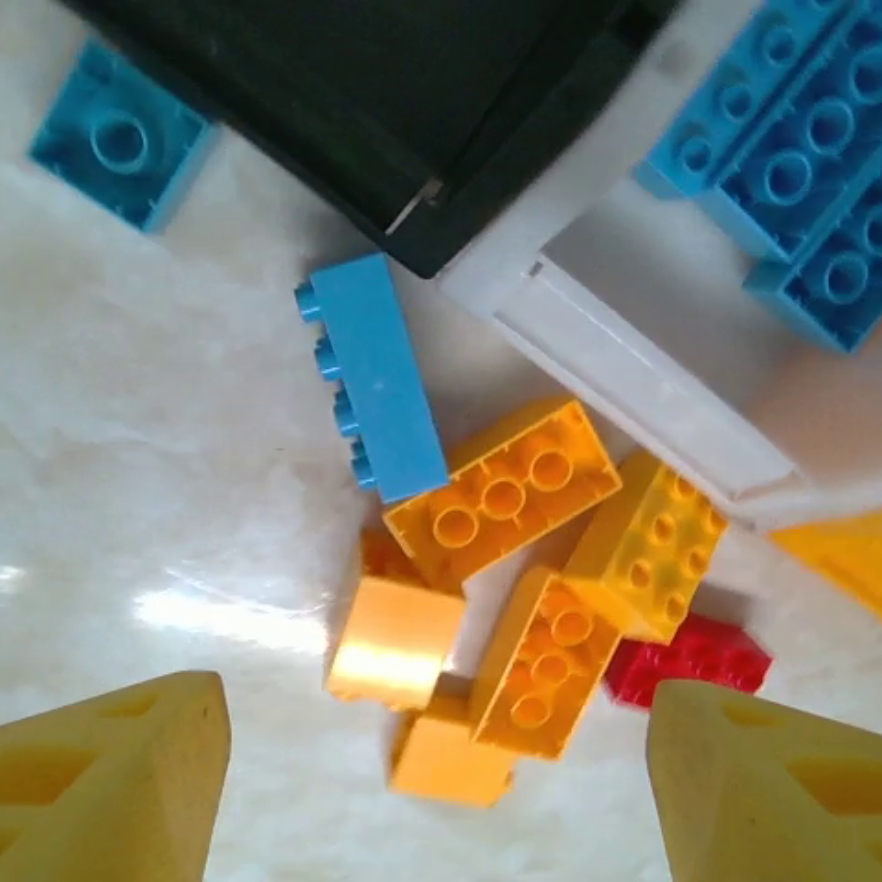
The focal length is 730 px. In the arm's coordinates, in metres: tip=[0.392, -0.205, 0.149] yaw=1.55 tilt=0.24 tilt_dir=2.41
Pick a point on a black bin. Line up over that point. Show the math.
Black bin: pixel (410, 111)
Where the gripper would land: (378, 473)
Offset right in the image ~ 0.012 m
Offset up in the image ~ 0.093 m
Image right, in the arm's axes = (cos(yaw), sin(yaw)) = (cos(1.55), sin(1.55)) = (0.021, 1.000)
Image up, in the arm's axes = (-sin(yaw), cos(yaw)) = (-1.000, 0.021)
Move = offset right * image right + offset up * image up = 0.012 * (0.021, 1.000) + 0.093 * (-1.000, 0.021) = (-0.093, 0.014) m
Target = tip + move = (0.392, -0.205) + (-0.093, 0.014) = (0.299, -0.191) m
Distance to move = sqrt((-0.093)**2 + 0.014**2) = 0.094 m
Lined up already (within 0.02 m)? 0.094 >= 0.02, so no
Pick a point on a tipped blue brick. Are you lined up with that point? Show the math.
Tipped blue brick: pixel (377, 377)
Where the gripper would land: (378, 473)
Offset right in the image ~ -0.001 m
Offset up in the image ~ 0.026 m
Image right, in the arm's axes = (cos(yaw), sin(yaw)) = (cos(1.55), sin(1.55)) = (0.021, 1.000)
Image up, in the arm's axes = (-sin(yaw), cos(yaw)) = (-1.000, 0.021)
Move = offset right * image right + offset up * image up = -0.001 * (0.021, 1.000) + 0.026 * (-1.000, 0.021) = (-0.026, 0.000) m
Target = tip + move = (0.392, -0.205) + (-0.026, 0.000) = (0.366, -0.205) m
Distance to move = sqrt((-0.026)**2 + 0.000**2) = 0.026 m
Lined up (within 0.02 m)? 0.026 >= 0.02, so no
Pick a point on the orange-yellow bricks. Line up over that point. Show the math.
Orange-yellow bricks: pixel (502, 493)
Where the gripper would land: (378, 473)
Offset right in the image ~ 0.037 m
Offset up in the image ~ -0.011 m
Image right, in the arm's axes = (cos(yaw), sin(yaw)) = (cos(1.55), sin(1.55)) = (0.021, 1.000)
Image up, in the arm's axes = (-sin(yaw), cos(yaw)) = (-1.000, 0.021)
Move = offset right * image right + offset up * image up = 0.037 * (0.021, 1.000) + (-0.011) * (-1.000, 0.021) = (0.012, 0.037) m
Target = tip + move = (0.392, -0.205) + (0.012, 0.037) = (0.404, -0.168) m
Distance to move = sqrt(0.012**2 + 0.037**2) = 0.039 m
Lined up already (within 0.02 m)? 0.039 >= 0.02, so no
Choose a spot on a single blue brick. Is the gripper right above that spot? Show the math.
Single blue brick: pixel (125, 129)
Where the gripper would land: (378, 473)
Offset right in the image ~ -0.059 m
Offset up in the image ~ 0.085 m
Image right, in the arm's axes = (cos(yaw), sin(yaw)) = (cos(1.55), sin(1.55)) = (0.021, 1.000)
Image up, in the arm's axes = (-sin(yaw), cos(yaw)) = (-1.000, 0.021)
Move = offset right * image right + offset up * image up = -0.059 * (0.021, 1.000) + 0.085 * (-1.000, 0.021) = (-0.086, -0.057) m
Target = tip + move = (0.392, -0.205) + (-0.086, -0.057) = (0.306, -0.262) m
Distance to move = sqrt((-0.086)**2 + (-0.057)**2) = 0.103 m
Lined up (within 0.02 m)? 0.103 >= 0.02, so no
